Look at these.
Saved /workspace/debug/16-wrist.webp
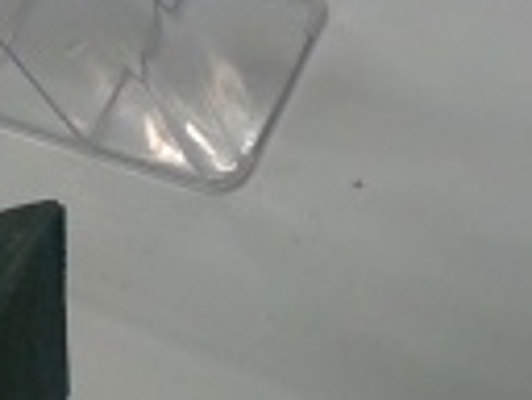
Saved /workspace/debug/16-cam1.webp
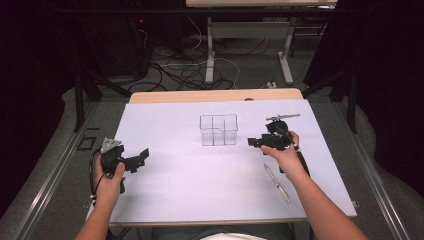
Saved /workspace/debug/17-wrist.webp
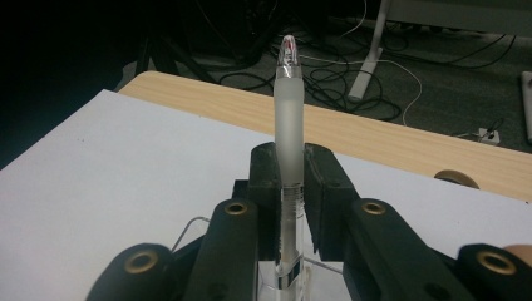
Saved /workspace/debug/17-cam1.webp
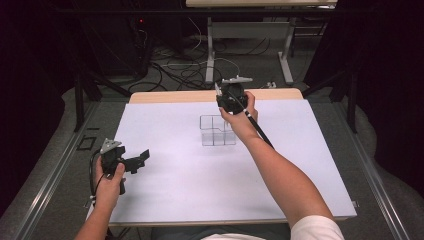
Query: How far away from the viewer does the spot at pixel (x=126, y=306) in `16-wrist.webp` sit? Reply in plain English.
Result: Depth: 21.1 cm.
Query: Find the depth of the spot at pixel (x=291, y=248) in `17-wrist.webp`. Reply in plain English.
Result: Roughly 9.5 cm from the viewpoint.
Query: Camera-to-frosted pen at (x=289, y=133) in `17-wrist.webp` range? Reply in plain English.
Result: About 9.5 cm from the camera.
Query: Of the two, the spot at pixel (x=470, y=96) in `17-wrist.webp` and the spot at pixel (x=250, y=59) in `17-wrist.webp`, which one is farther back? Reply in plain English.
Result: That's the spot at pixel (x=250, y=59) in `17-wrist.webp`.
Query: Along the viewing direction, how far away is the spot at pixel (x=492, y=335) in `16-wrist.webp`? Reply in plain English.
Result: Close to 18.7 cm.
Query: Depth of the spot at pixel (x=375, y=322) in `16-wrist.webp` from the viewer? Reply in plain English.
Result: 19.4 cm.
